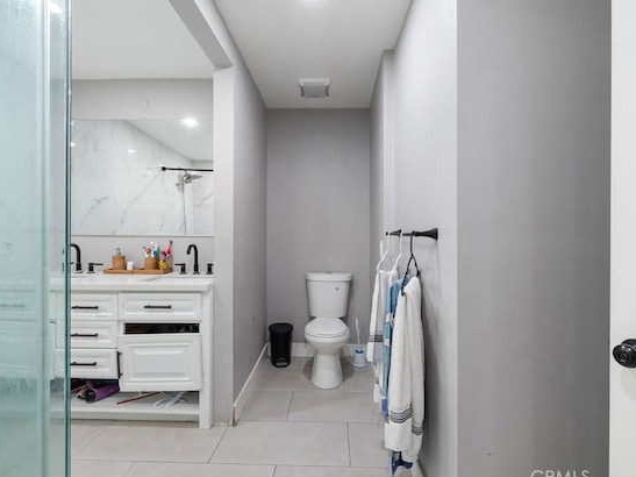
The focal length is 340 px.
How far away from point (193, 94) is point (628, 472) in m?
3.10

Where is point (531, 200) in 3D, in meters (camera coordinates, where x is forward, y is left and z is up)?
(1.09, -0.70, 0.12)

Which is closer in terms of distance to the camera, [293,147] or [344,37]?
[344,37]

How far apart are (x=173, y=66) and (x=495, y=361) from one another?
9.02 feet

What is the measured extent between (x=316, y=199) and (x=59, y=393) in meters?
2.72

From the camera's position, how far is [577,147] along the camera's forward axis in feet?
3.58

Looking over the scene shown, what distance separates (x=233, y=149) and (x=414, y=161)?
1.12 meters

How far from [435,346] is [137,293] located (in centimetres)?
169

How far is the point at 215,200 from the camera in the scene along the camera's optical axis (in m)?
2.11

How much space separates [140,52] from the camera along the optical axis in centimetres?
233

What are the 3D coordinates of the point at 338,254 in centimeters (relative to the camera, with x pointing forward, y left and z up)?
(331, -21, -16)

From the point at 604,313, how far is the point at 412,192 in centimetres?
92

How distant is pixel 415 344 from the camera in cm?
137

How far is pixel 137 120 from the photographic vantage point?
2711 millimetres

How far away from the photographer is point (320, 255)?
10.9 feet

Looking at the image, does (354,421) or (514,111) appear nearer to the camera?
(514,111)

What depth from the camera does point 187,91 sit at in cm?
271

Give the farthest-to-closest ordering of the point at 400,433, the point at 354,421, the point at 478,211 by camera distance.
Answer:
the point at 354,421 > the point at 400,433 > the point at 478,211

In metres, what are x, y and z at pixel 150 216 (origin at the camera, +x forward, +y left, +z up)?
(2.72, 1.34, 0.17)

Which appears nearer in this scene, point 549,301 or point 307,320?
point 549,301

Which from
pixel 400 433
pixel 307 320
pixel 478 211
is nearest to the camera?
pixel 478 211

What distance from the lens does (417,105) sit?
1.61m

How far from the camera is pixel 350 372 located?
9.41ft
